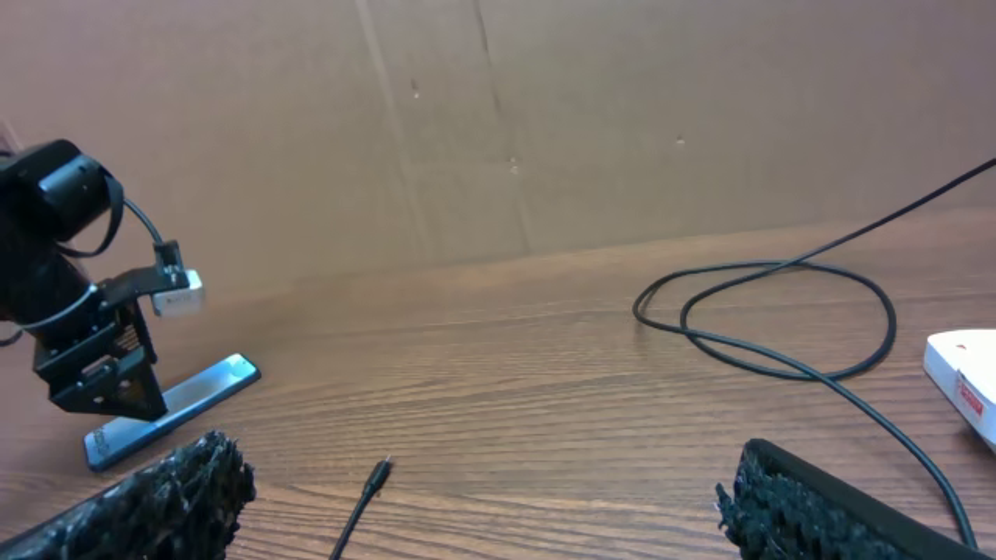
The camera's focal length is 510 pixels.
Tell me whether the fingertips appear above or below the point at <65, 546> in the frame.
above

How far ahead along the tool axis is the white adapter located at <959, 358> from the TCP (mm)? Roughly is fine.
171

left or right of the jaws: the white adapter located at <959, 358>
right

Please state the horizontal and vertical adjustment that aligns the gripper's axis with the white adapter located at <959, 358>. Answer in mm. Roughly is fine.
265 right and 89 down

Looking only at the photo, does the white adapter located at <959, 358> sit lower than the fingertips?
no

